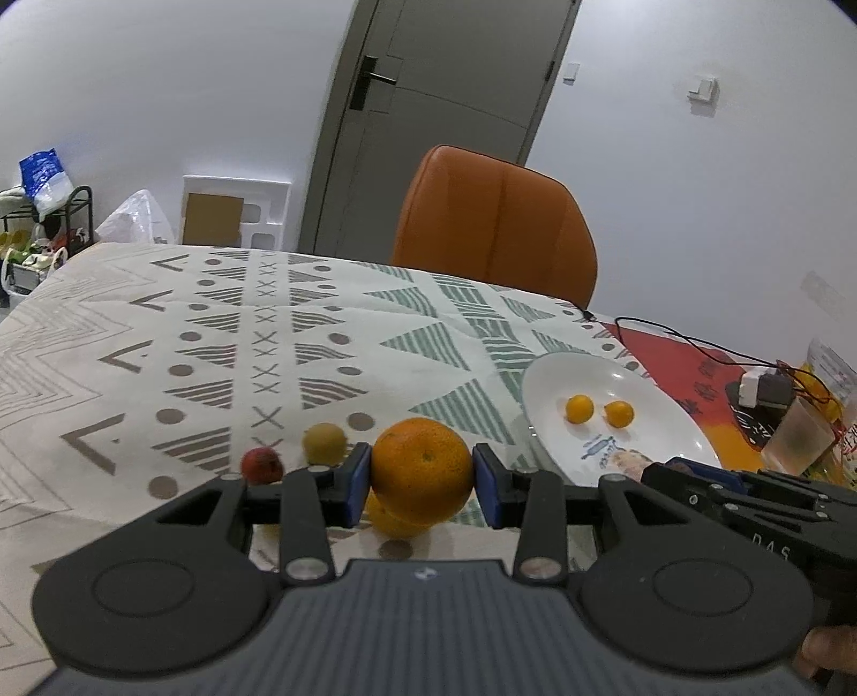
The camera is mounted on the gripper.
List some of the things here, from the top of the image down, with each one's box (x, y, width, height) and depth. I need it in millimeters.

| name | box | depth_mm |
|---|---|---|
| gray door | [310, 0, 264, 262] | 1328 |
| brown leather chair | [392, 146, 205, 162] | 717 |
| white plastic bag | [94, 190, 82, 55] | 1136 |
| brown cardboard box | [182, 193, 62, 54] | 1369 |
| white plate | [522, 352, 198, 134] | 330 |
| yellow fruit | [565, 394, 29, 30] | 314 |
| yellow fruit | [604, 400, 31, 28] | 328 |
| yellow fruit | [302, 423, 45, 43] | 217 |
| red fruit | [240, 447, 44, 38] | 191 |
| yellow fruit | [365, 490, 65, 49] | 193 |

